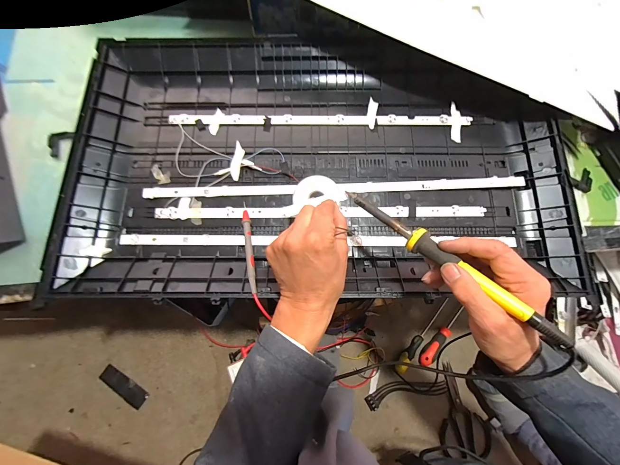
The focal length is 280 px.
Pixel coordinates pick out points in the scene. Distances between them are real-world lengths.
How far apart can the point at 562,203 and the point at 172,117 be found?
61.3 cm

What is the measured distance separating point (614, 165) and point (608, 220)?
9.6cm

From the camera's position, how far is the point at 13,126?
44.2cm

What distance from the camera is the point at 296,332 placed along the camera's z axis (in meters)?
0.286

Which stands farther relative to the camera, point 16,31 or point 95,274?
point 16,31

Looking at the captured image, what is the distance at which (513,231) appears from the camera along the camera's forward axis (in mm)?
415

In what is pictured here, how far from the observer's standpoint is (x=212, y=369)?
623 mm

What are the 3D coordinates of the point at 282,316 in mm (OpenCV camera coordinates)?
(-30, 92, 300)

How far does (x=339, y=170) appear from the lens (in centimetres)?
43.7

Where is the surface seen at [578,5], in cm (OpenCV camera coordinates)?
(52.7, -44.6, 54.2)

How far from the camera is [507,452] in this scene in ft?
1.965

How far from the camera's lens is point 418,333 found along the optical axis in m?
0.664

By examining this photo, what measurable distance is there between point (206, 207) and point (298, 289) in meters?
0.216

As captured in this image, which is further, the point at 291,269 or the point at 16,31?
the point at 16,31

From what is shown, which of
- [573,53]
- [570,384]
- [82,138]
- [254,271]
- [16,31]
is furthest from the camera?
[16,31]

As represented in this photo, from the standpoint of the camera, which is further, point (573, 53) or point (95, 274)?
point (573, 53)

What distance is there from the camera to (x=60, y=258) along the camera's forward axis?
14.54 inches

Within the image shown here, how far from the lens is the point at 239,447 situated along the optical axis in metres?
0.249

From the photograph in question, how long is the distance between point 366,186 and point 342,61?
0.719 ft

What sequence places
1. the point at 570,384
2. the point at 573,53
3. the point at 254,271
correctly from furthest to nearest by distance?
the point at 573,53 > the point at 254,271 > the point at 570,384

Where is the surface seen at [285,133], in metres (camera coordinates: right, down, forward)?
(-0.040, -0.163, 0.453)

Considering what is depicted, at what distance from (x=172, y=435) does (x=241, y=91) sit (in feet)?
2.269

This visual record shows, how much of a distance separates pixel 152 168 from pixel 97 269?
0.168 m
